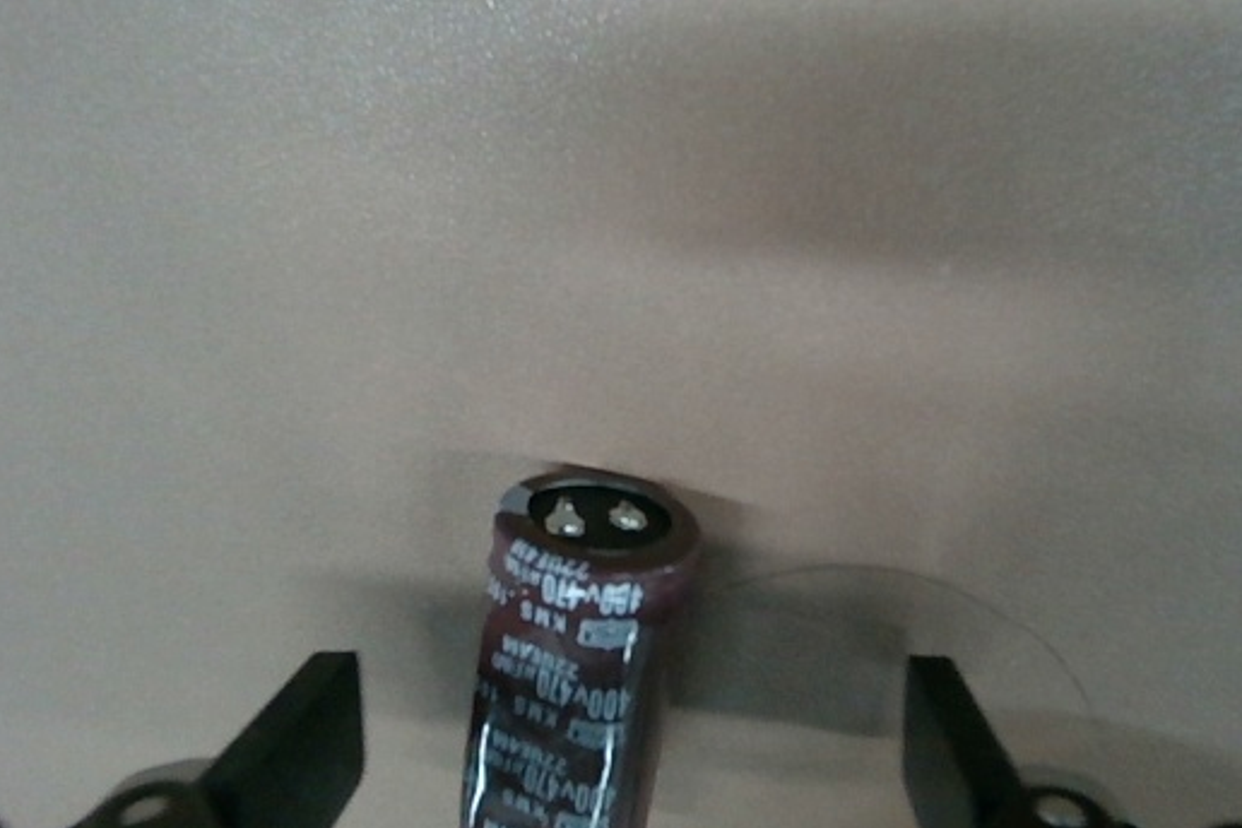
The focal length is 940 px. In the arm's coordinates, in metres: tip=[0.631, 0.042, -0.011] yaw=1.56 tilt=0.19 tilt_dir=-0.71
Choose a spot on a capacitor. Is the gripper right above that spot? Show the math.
Capacitor: pixel (569, 696)
Where the gripper would land: (632, 706)
Offset right in the picture ~ -0.002 m
Offset up in the picture ~ 0.023 m
Picture right, in the arm's axes = (cos(yaw), sin(yaw)) = (cos(1.56), sin(1.56)) = (0.011, 1.000)
Picture up, in the arm's axes = (-sin(yaw), cos(yaw)) = (-1.000, 0.011)
Move = offset right * picture right + offset up * picture up = -0.002 * (0.011, 1.000) + 0.023 * (-1.000, 0.011) = (-0.023, -0.002) m
New position = tip + move = (0.631, 0.042) + (-0.023, -0.002) = (0.608, 0.040) m
Distance to move = sqrt((-0.023)**2 + (-0.002)**2) = 0.023 m
Lined up (within 0.02 m)? 0.023 >= 0.02, so no
